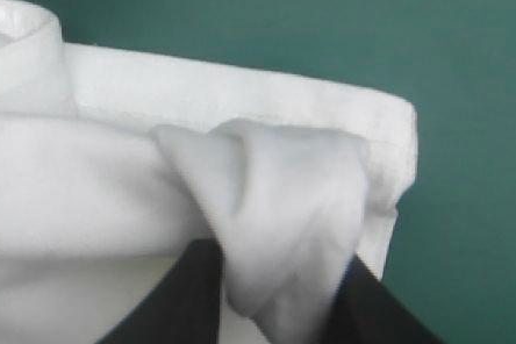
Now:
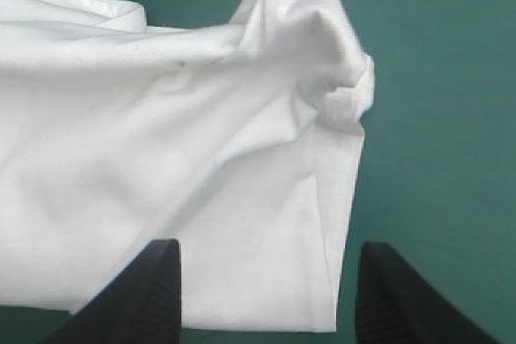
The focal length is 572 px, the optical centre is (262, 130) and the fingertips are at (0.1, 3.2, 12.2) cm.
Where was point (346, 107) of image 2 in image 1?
[378, 188]
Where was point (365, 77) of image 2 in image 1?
[405, 139]
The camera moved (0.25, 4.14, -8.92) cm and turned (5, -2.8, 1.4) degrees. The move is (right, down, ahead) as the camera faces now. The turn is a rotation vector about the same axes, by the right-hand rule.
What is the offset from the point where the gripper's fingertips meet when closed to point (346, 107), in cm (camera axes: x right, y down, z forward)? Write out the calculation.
In image 1: (378, 188)
Lens distortion: small
Corrected for the turn = (378, 188) rotated by (-5, 2.8, -1.4) degrees = (411, 237)
Shift in y = 237 - 107 = 130 px
Pixels from centre = 237 - 130 = 107 px
Depth = (focal length × move down - pixels from centre × move ahead) / shift = (572 × 4.14 - 107 × (-8.92)) / 130 = (2368.08 - (-954.44)) / 130 = 3322.52 / 130 = 25.6 cm
Right of the camera = (x - centre x) × depth / focal length = (346 - 262) × 25.6 / 572 = 3.8 cm
Down from the camera = (y - centre y) × depth / focal length = (107 - 130) × 25.6 / 572 = -1.0 cm
From the fingertips = (right, down, depth) - fingertips = (3.8, -1.0, 25.6) - (0.1, 3.2, 12.2) = (3.7, -4.2, 13.4) cm
Would the fingertips close on that exact spot? no
